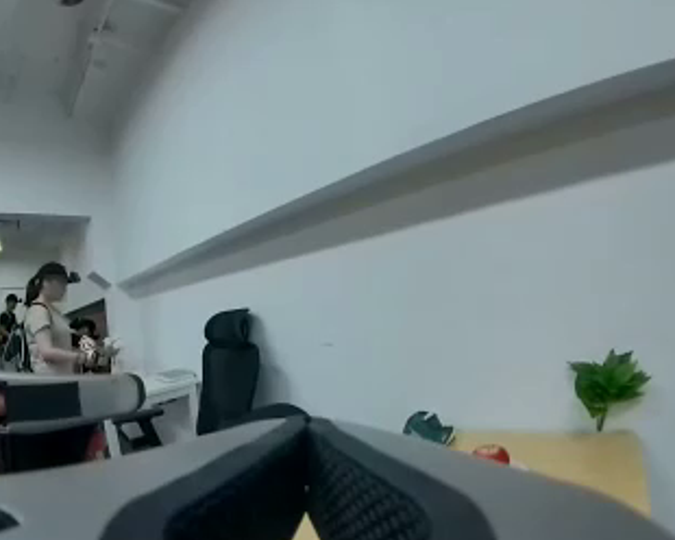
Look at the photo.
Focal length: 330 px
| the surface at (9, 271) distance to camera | 169.8 inches |
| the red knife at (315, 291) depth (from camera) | not in this picture |
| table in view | yes |
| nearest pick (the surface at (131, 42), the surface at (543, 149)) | the surface at (543, 149) |
